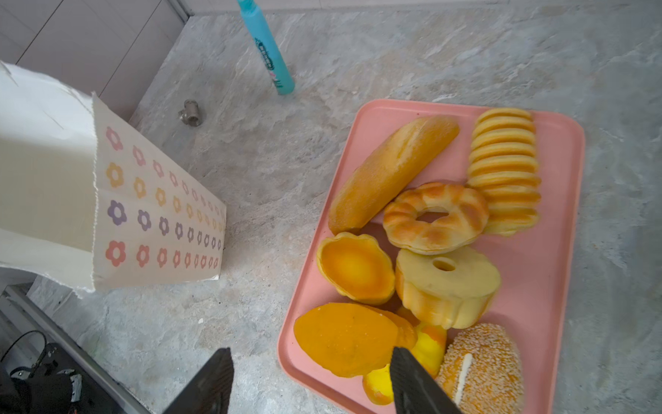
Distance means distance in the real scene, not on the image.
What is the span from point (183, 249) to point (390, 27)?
1.533 feet

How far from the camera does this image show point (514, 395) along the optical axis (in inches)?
8.41

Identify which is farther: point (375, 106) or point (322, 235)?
point (375, 106)

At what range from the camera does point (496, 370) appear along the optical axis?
0.724 ft

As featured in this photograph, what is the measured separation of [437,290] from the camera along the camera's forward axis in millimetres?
222

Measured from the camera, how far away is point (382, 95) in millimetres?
414

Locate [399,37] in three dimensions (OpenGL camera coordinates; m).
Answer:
(0.111, 0.264, -0.447)

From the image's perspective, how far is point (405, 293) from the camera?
0.806ft

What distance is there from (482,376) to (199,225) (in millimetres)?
326

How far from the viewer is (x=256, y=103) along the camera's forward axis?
47.4 centimetres

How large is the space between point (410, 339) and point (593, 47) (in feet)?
1.380

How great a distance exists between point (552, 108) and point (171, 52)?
757 mm

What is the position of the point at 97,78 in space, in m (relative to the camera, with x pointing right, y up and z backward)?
(-0.527, 0.272, -0.534)

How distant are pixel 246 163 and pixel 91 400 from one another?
1.346ft

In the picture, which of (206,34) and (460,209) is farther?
(206,34)

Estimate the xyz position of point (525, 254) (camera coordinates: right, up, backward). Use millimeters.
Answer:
(211, -49, -292)

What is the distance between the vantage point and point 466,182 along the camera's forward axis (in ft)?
1.098

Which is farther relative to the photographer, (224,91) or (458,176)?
(224,91)

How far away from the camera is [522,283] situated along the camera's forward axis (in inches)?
11.13

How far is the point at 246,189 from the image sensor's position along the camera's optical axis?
1.346 ft

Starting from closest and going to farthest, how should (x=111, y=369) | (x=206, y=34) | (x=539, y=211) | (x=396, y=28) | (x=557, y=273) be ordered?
(x=557, y=273)
(x=539, y=211)
(x=111, y=369)
(x=396, y=28)
(x=206, y=34)

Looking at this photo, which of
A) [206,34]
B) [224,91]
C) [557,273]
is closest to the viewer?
[557,273]

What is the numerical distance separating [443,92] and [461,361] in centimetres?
33.1
